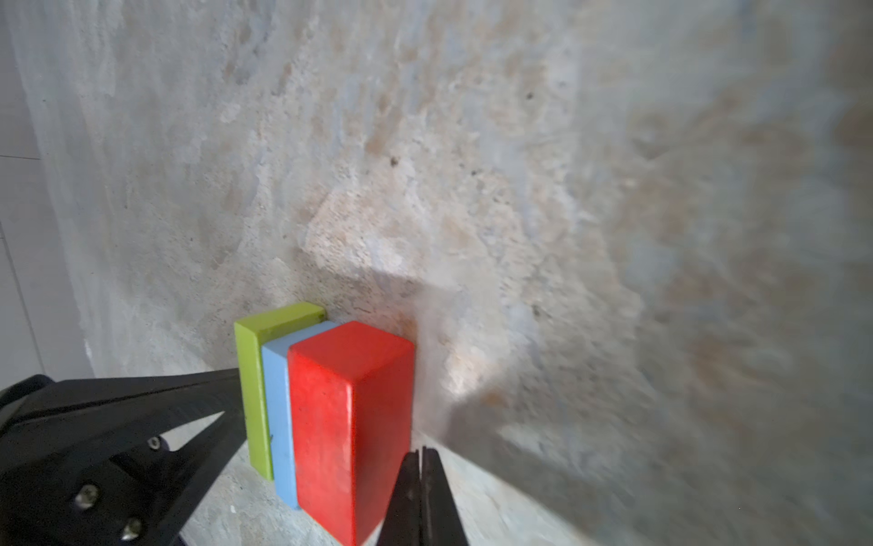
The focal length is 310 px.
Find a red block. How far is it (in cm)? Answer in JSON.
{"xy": [350, 366], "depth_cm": 8.6}
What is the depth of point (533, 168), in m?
0.07
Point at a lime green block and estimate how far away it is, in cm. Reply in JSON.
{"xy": [259, 328], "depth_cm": 10.5}
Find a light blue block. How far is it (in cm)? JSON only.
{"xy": [274, 351], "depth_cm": 10.0}
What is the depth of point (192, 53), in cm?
14.4
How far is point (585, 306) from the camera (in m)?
0.07
